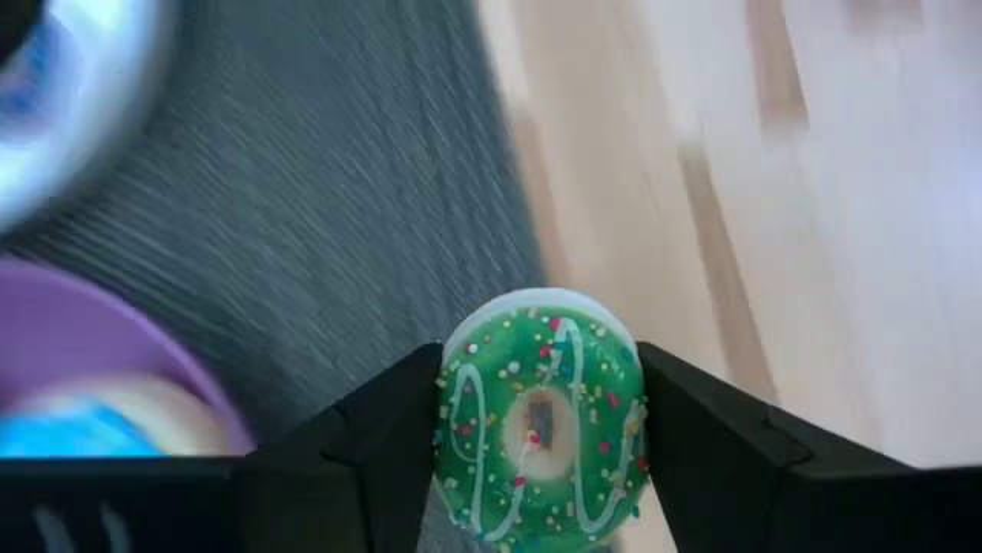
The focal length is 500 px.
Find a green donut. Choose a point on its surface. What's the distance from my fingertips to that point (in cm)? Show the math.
Where the fingertips would meet: pixel (540, 368), depth ≈ 11.0 cm
Green donut: pixel (540, 447), depth ≈ 8.8 cm
Forward = object depth - fingertip depth = 8.8 - 11.0 = -2.2 cm
Right of the fingertips ≈ -0.2 cm
Down from the fingertips ≈ 1.0 cm
Distance = √(forward² + right² + down²) = √((-2.2)² + (-0.2)² + 1.0²) = 2.4 cm
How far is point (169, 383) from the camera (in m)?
0.142
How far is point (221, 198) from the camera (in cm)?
16.7
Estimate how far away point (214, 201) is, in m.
0.168
